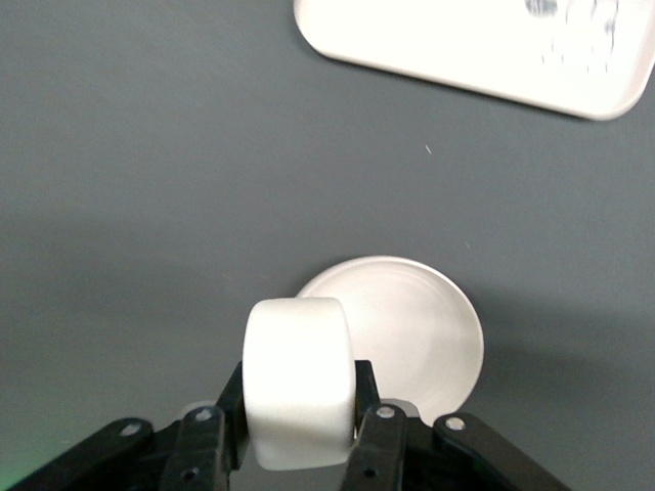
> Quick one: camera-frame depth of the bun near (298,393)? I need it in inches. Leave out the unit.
4.9
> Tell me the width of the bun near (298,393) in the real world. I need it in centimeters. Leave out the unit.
3.6
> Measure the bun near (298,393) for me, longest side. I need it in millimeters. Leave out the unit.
57
